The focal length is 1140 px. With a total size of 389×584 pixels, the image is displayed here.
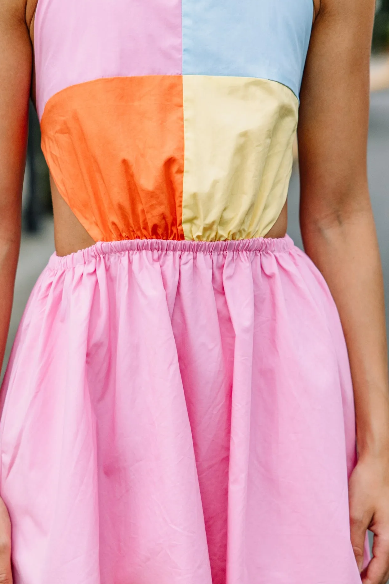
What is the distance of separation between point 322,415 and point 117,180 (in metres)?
0.40

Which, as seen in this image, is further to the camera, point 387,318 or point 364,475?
point 387,318

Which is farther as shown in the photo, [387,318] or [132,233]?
[387,318]

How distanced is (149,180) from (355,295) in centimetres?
37

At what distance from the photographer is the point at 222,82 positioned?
1.43 m

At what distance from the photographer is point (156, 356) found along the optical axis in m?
1.41

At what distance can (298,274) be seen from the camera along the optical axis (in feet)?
5.01

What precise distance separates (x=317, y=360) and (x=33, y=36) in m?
0.55

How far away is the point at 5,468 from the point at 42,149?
1.42 ft

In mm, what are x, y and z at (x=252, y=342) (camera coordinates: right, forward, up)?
(76, 1475, -65)

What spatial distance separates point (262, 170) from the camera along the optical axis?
1.46 m

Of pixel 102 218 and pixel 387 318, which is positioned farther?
pixel 387 318

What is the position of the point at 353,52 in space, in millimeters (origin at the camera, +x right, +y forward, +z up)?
(216, 1551, 325)

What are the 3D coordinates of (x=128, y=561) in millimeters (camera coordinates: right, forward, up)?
(-84, 1447, -343)

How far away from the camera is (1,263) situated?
1.50m

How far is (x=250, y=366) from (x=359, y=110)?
41 cm

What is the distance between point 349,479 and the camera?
1.57m

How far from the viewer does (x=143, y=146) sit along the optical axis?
1.41 metres

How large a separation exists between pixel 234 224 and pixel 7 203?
0.99 feet

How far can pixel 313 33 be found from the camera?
5.04 feet

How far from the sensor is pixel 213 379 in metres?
1.47
